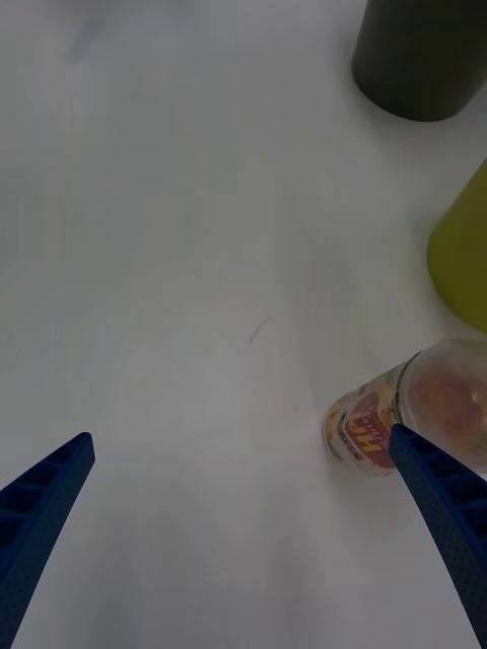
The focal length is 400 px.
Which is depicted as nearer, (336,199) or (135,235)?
(135,235)

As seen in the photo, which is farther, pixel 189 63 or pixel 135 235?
pixel 189 63

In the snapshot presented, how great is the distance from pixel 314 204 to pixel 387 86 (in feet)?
0.591

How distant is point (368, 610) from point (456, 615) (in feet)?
0.220

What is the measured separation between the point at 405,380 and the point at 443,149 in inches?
15.09

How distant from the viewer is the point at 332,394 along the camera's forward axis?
1.124 feet

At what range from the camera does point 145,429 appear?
1.005ft

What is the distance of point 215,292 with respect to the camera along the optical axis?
359 millimetres

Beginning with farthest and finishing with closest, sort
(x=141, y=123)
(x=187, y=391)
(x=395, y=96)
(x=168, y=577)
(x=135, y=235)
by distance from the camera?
(x=395, y=96) → (x=141, y=123) → (x=135, y=235) → (x=187, y=391) → (x=168, y=577)

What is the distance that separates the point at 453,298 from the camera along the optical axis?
379mm

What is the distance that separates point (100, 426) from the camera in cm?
30.2

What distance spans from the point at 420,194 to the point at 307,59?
0.754 ft

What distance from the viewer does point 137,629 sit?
260mm

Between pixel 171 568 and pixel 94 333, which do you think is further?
pixel 94 333

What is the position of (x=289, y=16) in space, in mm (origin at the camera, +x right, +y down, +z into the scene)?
(67, -413, 522)

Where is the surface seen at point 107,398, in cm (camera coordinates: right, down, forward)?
(-10.3, 5.5, 31.0)

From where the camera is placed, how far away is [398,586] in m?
0.296

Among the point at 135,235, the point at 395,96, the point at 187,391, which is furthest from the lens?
the point at 395,96

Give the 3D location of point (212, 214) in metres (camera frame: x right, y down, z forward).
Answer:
(-0.026, -0.110, 0.390)

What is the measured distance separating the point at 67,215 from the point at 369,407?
0.306 meters

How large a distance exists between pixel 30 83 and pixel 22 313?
0.875ft

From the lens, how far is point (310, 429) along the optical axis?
1.078ft

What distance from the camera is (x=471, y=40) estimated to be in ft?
1.251
